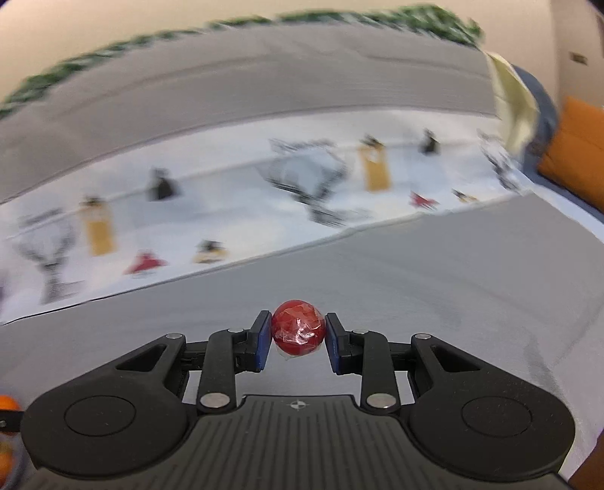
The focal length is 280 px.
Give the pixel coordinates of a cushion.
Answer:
(578,170)

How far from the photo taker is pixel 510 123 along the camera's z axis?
2.245ft

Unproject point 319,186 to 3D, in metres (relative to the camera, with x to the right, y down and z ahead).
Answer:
(0.039, -0.139, 0.577)

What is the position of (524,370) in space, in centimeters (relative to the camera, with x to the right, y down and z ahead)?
(25.5, 13.3, 22.4)

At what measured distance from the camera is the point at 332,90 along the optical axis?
524 millimetres

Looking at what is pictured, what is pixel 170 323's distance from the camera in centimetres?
35.8

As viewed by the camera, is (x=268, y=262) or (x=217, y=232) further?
(x=217, y=232)

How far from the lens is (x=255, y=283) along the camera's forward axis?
1.375 feet

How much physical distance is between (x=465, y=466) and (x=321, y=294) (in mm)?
352

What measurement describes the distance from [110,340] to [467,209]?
731 millimetres

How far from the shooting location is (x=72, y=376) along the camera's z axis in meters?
0.268

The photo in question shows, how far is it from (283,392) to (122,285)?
0.367 meters

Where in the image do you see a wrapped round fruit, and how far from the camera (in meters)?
(299, 331), 0.123 meters

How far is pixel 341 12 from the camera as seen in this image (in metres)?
0.529

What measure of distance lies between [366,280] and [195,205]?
35.1 centimetres

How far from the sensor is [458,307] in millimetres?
328

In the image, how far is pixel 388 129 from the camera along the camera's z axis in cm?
57.5

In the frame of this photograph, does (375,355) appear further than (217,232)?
No
